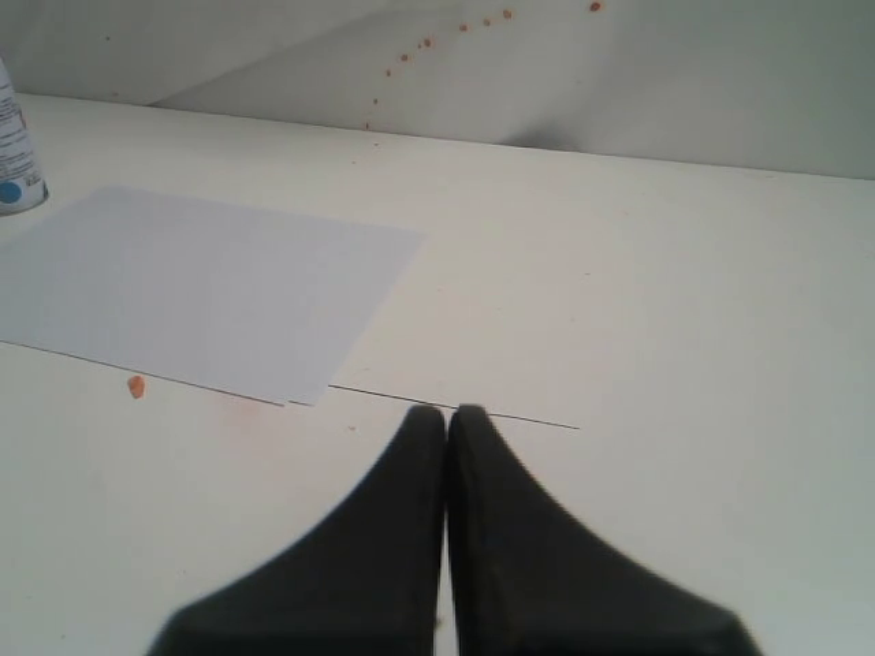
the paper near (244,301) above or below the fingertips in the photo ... above
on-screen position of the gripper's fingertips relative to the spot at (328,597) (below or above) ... above
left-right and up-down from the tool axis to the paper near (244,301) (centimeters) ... left by 13; down by 9
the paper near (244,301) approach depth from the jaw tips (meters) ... 0.34
